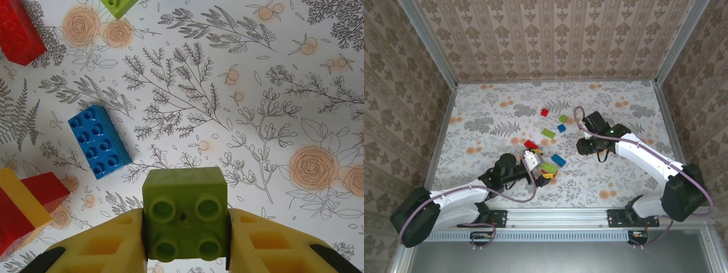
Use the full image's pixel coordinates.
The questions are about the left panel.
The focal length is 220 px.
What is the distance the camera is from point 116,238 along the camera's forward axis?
0.228ft

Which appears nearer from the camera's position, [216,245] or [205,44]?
[216,245]

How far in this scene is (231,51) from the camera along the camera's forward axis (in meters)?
0.201

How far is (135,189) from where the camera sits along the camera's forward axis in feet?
0.724

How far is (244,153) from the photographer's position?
0.202 meters

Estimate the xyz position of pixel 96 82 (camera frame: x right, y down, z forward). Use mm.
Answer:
(-88, -54, 223)

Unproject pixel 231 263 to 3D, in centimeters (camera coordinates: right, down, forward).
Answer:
(1.8, 4.8, 8.4)

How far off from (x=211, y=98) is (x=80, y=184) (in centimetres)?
15.9

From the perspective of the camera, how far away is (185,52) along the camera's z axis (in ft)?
0.681

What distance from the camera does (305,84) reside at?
192mm

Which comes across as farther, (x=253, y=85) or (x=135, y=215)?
(x=253, y=85)

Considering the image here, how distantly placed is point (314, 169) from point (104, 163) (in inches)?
7.42

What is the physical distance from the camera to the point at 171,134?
213mm

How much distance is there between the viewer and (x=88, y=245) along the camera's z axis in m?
0.070

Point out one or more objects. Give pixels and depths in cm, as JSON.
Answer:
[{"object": "small green brick", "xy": [185, 219], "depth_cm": 8.2}]

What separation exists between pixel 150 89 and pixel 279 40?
0.125m

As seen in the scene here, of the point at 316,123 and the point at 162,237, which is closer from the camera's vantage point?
the point at 162,237
